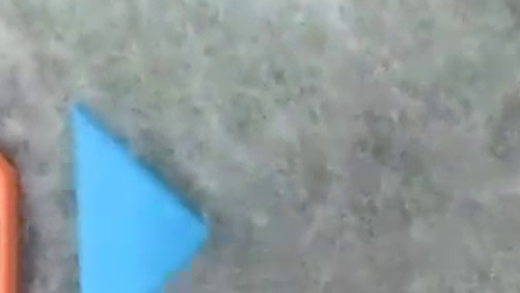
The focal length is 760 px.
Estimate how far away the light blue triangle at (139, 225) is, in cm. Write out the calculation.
True size ≈ 2.3 cm
Opposite edges: (76, 229), (204, 221)
Size in pixels = √((204 - 76)² + (229 - 221)²) = 128 px
Distance from the camera = focal length × true size / size in pixels = 760 × 2.3 / 128 = 13.7 cm
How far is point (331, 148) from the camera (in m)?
0.144
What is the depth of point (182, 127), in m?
0.143
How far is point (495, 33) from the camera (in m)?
0.141
